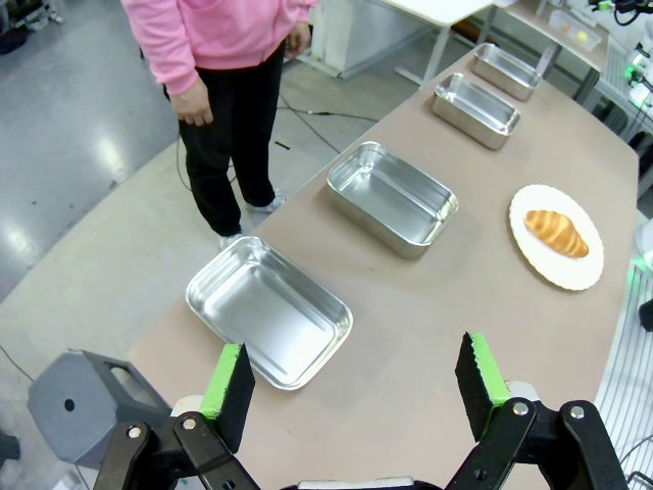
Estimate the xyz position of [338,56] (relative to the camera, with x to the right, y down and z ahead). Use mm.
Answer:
(72, -1200, 2079)

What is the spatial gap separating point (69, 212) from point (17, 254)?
1.189 ft

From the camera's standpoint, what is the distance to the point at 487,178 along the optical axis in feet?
2.131

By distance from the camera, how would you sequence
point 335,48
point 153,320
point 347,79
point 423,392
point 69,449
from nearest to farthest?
point 423,392
point 69,449
point 153,320
point 335,48
point 347,79

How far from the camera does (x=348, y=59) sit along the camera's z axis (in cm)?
207.8

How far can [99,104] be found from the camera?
192.1 cm

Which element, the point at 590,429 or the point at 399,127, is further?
the point at 399,127

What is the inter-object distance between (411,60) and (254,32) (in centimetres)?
207.2

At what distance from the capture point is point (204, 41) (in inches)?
26.99

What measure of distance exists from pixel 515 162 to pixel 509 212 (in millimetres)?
161

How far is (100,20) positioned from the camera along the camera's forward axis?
8.207 feet

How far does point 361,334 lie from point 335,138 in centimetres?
158.9

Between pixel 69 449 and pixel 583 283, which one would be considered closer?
pixel 583 283

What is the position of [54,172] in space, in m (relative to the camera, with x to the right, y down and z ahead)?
(-1.517, -0.438, 1.640)

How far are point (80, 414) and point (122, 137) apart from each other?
1.589m

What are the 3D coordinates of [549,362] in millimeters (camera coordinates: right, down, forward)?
(342, 172, 479)

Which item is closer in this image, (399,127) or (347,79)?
(399,127)

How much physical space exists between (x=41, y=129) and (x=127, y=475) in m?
2.623

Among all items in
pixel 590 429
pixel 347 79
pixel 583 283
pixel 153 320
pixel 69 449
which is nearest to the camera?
pixel 590 429

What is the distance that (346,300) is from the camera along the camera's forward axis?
500mm

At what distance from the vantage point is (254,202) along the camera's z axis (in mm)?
1539

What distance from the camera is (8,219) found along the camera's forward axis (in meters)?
1.461

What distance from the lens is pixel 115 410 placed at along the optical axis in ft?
2.447
